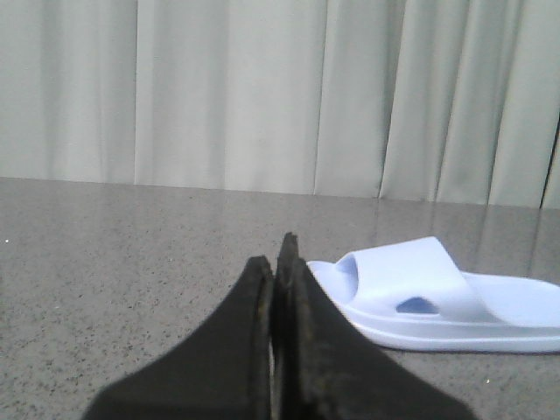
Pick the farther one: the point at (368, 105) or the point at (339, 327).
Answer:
the point at (368, 105)
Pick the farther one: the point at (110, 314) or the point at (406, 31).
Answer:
the point at (406, 31)
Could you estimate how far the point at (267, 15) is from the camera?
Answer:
69.5 cm
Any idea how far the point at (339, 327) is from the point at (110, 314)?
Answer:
30.5 cm
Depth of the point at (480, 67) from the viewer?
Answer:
72.2 cm
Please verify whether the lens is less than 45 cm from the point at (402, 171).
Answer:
no
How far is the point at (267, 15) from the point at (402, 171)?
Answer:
34.9 cm
